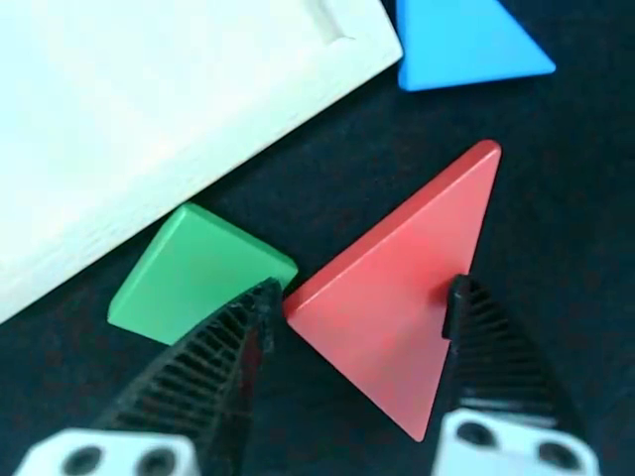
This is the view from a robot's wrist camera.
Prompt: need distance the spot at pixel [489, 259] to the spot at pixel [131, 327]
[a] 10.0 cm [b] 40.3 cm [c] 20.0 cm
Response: a

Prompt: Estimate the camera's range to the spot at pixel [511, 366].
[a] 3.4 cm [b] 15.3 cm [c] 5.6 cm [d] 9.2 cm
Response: d

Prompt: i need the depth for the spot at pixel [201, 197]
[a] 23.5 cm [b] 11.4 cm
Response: b

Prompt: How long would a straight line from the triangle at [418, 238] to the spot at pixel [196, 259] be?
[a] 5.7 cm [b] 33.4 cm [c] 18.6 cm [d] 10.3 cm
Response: a

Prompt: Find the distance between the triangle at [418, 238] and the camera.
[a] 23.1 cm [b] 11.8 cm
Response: b

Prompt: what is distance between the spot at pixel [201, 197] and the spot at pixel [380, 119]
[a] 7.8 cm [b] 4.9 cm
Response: b

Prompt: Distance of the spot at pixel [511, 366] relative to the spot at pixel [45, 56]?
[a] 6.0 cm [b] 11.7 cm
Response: b

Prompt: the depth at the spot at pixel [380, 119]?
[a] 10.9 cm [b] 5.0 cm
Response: a

